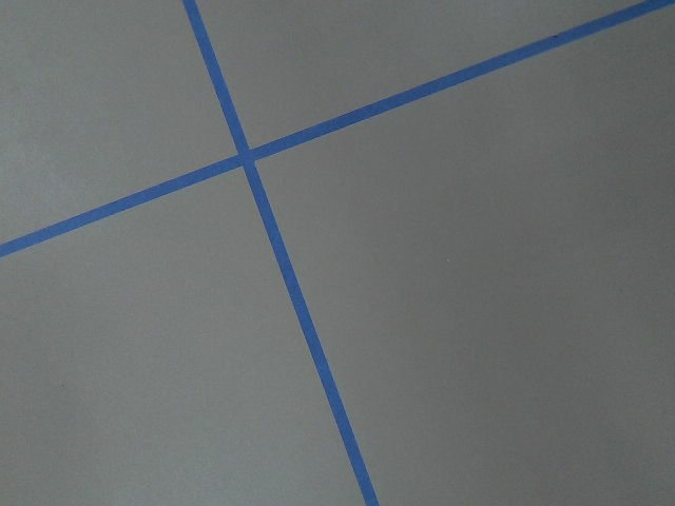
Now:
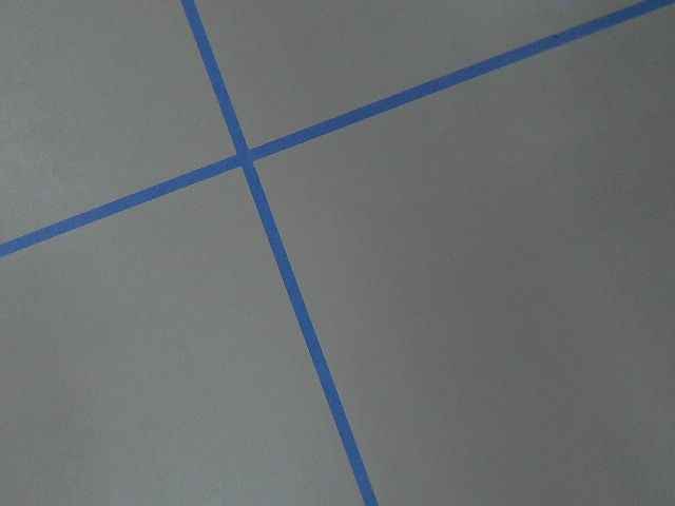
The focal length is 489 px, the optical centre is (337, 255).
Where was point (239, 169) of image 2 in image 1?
[240, 168]
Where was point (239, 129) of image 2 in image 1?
[240, 129]
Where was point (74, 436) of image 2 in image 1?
[75, 436]
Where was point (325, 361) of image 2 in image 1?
[326, 360]
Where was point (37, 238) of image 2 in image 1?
[39, 238]
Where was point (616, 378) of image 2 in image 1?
[616, 378]
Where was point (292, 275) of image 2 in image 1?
[293, 275]
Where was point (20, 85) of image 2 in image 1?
[22, 86]
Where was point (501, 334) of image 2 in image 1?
[501, 333]
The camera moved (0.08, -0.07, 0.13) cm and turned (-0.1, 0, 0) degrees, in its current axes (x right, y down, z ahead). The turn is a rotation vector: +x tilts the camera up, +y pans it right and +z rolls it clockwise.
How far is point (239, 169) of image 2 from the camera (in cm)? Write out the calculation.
In image 1: (240, 168)
Lens distortion: small
Corrected for the turn = (240, 168) rotated by (0.1, 0, 0) degrees = (240, 167)
Shift in y = 167 - 169 = -2 px, too small to triangulate
Estimated depth ≈ 39.6 cm
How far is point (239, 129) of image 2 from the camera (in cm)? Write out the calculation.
In image 1: (240, 129)
Lens distortion: small
Corrected for the turn = (240, 129) rotated by (0.1, 0, 0) degrees = (240, 128)
Shift in x = 240 - 239 = 1 px, too small to triangulate
Estimated depth ≈ 39.6 cm
